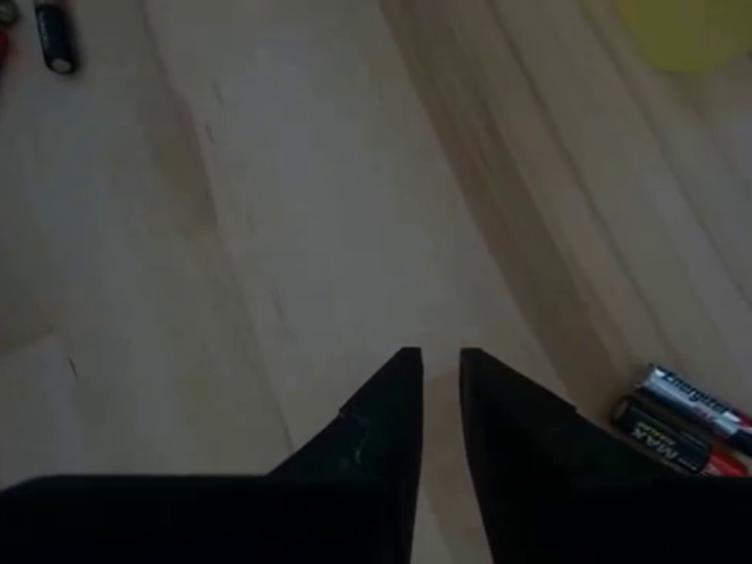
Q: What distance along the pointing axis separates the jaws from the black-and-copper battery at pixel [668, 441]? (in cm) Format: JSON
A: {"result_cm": 6.2}
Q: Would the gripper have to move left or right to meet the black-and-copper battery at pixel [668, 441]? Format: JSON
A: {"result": "right"}
